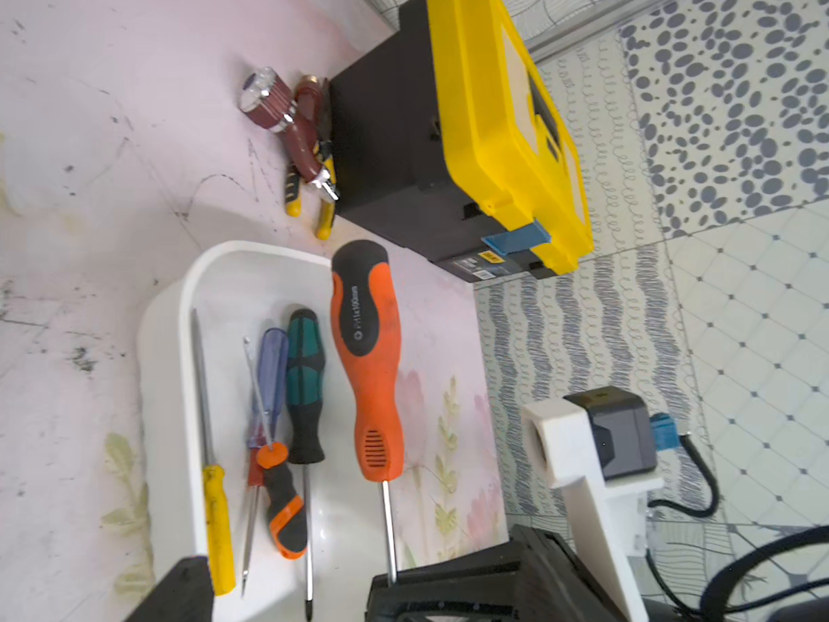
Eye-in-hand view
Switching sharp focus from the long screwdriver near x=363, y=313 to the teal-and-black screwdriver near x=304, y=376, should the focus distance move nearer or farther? farther
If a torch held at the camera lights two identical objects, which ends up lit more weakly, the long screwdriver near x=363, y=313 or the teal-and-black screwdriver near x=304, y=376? the teal-and-black screwdriver
